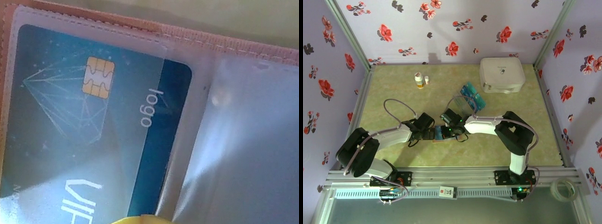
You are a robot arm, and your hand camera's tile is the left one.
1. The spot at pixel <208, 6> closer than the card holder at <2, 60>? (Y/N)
Y
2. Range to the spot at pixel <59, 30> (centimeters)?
Depth: 9.0 cm.
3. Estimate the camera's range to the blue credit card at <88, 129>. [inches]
I'd say 3.6 in.
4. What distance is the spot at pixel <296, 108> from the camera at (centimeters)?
That's 7.5 cm.
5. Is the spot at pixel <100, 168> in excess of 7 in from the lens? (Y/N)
N
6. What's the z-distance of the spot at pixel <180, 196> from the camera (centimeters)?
Looks like 8.7 cm.
